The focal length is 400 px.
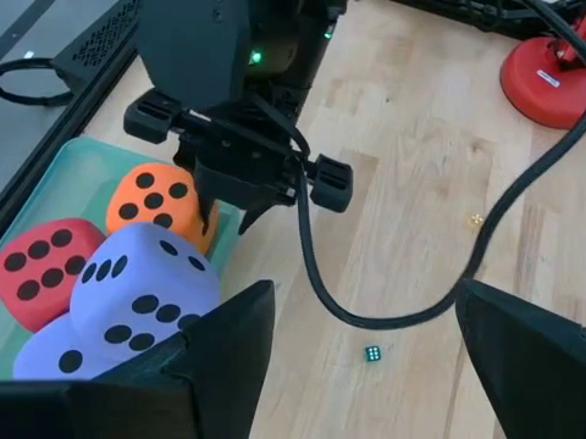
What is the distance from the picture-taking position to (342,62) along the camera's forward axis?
0.547 m

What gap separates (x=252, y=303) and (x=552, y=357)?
59 mm

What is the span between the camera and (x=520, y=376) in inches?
2.88

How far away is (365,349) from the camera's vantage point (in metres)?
0.394

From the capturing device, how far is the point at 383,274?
1.396 ft

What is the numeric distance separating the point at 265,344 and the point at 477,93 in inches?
21.63

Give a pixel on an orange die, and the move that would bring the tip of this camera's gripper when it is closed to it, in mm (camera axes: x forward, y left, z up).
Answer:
[158, 196], offset (262, 141, 40)

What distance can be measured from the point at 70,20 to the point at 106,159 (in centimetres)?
155.6

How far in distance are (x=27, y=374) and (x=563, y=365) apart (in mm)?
361

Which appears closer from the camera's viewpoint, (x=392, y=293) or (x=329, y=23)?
(x=329, y=23)

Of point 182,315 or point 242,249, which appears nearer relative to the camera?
point 182,315

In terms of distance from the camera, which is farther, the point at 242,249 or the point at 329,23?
the point at 242,249

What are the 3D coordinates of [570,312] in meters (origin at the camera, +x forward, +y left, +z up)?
(0.408, -0.308, -0.104)

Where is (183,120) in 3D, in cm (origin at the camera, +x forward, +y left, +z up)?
(30.6, 8.1, 7.5)

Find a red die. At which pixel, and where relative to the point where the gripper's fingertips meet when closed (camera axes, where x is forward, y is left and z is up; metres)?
[40, 261], offset (0.235, 0.227, -0.015)

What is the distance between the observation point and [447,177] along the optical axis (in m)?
0.476

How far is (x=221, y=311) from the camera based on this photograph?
0.278 ft

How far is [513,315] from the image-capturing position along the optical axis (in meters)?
0.076

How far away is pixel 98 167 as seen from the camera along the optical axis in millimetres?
471

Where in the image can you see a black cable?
(449,293)

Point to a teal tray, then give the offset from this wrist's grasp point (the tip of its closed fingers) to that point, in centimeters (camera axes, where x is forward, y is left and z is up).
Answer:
(60, 172), offset (35.4, 27.7, 7.2)
